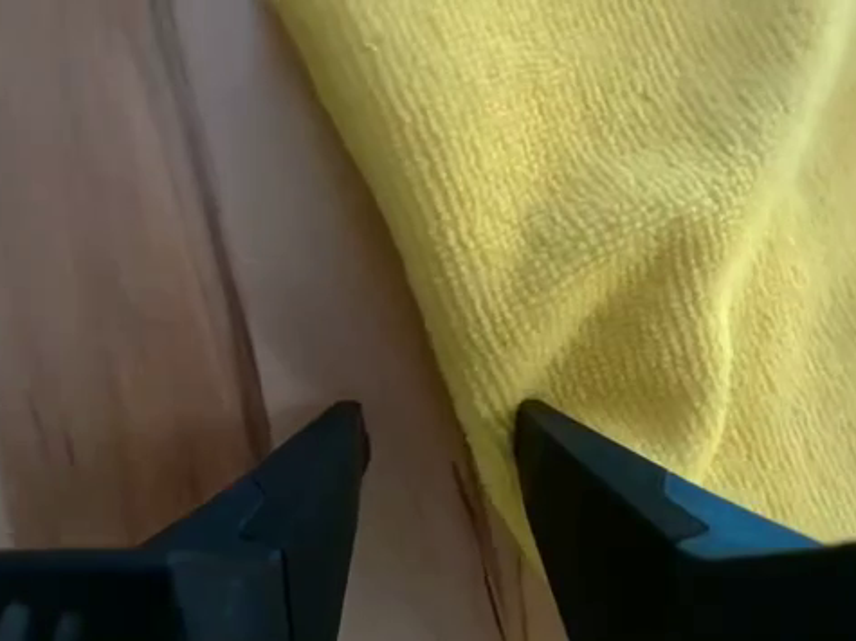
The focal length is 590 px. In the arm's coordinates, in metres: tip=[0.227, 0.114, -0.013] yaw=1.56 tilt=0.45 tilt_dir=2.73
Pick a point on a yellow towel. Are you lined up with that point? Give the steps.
Yellow towel: pixel (658, 168)
Going straight down, the gripper lands at: (435, 424)
Offset right in the picture: about 0.040 m
Offset up in the picture: about 0.048 m
Picture right, in the arm's axes = (cos(yaw), sin(yaw)) = (cos(1.56), sin(1.56)) = (0.011, 1.000)
Picture up, in the arm's axes = (-sin(yaw), cos(yaw)) = (-1.000, 0.011)
Move = offset right * picture right + offset up * picture up = 0.040 * (0.011, 1.000) + 0.048 * (-1.000, 0.011) = (-0.048, 0.041) m
Goal = tip + move = (0.227, 0.114) + (-0.048, 0.041) = (0.179, 0.155) m
Length of the move = sqrt((-0.048)^2 + 0.041^2) = 0.063 m
Lined up (within 0.02 m)? 0.063 >= 0.02, so no
